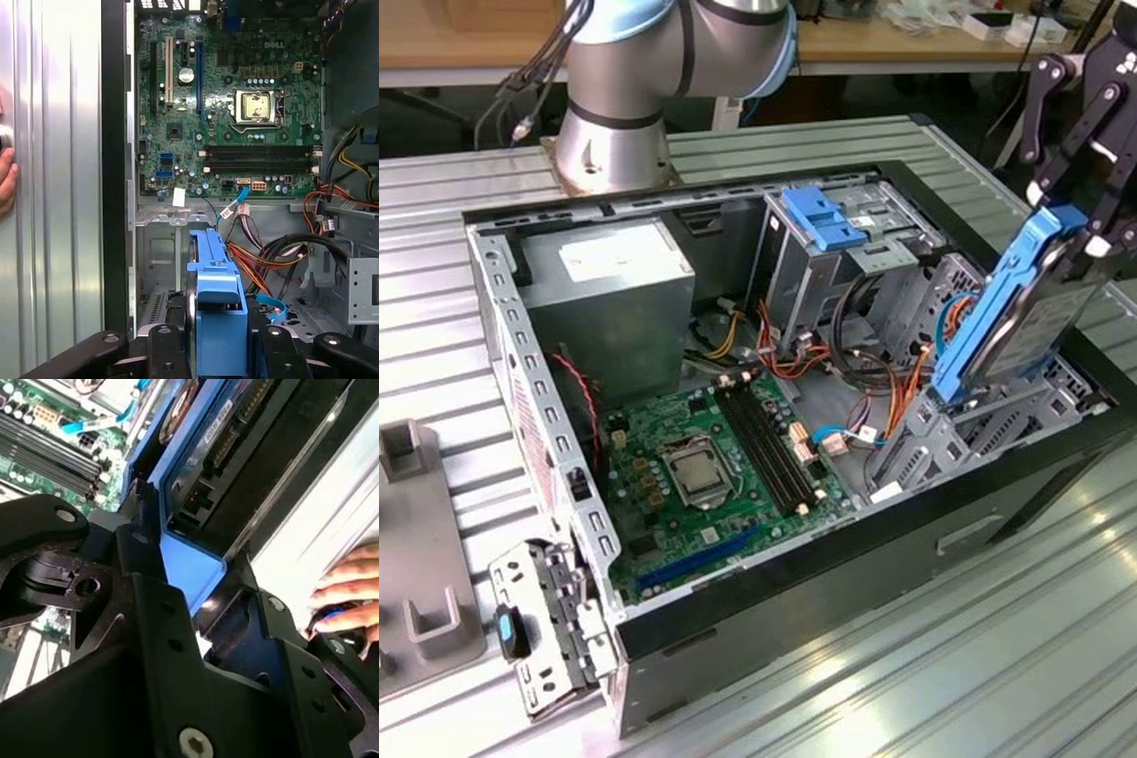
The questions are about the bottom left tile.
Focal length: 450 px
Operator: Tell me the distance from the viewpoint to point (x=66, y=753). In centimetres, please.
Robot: The depth is 6.2 cm.
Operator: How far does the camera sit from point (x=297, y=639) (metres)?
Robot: 0.118 m, roughly.
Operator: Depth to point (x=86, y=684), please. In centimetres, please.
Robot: About 7.4 cm.
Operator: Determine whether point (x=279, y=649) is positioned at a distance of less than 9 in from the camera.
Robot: Yes
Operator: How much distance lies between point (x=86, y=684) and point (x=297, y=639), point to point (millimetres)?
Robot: Approximately 63 mm.
